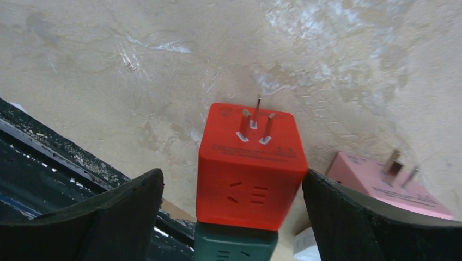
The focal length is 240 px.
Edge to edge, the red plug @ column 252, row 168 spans 6 cm.
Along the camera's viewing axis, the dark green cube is 16 cm out.
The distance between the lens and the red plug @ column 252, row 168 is 13 cm.
